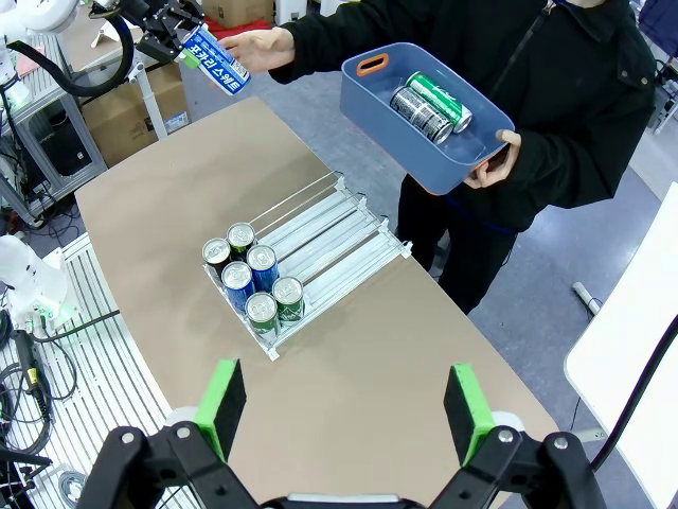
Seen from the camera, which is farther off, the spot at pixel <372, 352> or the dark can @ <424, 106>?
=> the spot at pixel <372, 352>
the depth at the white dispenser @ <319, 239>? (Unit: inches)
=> 32.7in
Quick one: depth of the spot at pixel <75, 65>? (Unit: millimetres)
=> 1203mm
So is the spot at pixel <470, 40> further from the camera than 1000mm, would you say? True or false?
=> false
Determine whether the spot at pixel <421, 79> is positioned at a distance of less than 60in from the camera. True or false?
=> true
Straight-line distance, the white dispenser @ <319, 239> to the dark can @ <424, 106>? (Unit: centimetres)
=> 36.3cm
